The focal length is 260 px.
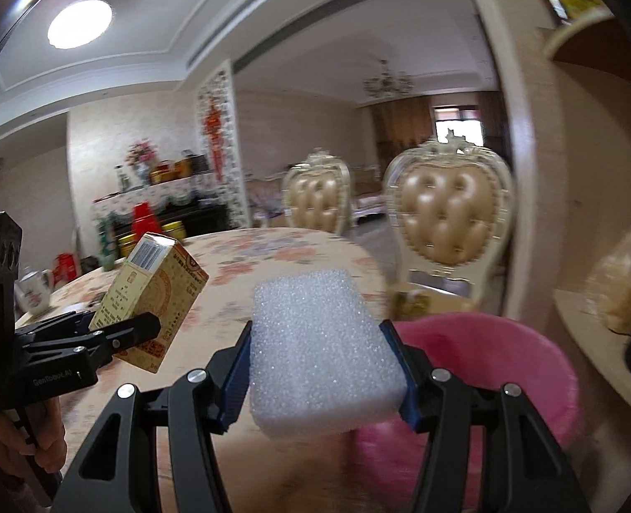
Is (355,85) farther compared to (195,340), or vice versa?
(355,85)

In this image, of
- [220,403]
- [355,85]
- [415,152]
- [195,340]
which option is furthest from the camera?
[355,85]

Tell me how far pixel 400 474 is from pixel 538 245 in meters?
0.393

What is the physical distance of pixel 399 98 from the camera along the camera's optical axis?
4.650m

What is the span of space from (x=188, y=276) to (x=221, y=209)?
291.5 centimetres

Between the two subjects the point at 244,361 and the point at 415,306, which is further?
the point at 415,306

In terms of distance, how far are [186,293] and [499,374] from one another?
38.8 centimetres

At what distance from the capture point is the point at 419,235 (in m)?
0.956

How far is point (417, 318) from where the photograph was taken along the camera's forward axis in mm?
661

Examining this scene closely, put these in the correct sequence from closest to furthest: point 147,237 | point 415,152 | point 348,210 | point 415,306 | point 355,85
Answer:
point 147,237, point 415,306, point 415,152, point 348,210, point 355,85

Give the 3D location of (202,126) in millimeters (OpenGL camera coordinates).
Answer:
(-1444, 1669, -2742)

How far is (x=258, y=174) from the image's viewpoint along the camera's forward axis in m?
3.706

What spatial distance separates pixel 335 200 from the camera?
136.5 cm

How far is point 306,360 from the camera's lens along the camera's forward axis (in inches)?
3.66

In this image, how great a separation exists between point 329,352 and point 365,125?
20.825ft

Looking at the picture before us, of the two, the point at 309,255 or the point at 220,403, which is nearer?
the point at 220,403

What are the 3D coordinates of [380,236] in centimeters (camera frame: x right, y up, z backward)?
(102.5, 31.9, -392.7)

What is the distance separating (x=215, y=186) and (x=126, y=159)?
1.213 meters

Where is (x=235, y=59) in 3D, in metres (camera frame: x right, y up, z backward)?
(-0.911, 2.212, -2.141)

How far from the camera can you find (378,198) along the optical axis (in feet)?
15.297

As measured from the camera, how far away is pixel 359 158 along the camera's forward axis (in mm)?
5530

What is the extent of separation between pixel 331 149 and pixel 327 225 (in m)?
3.911

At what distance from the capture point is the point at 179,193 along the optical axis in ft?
8.469
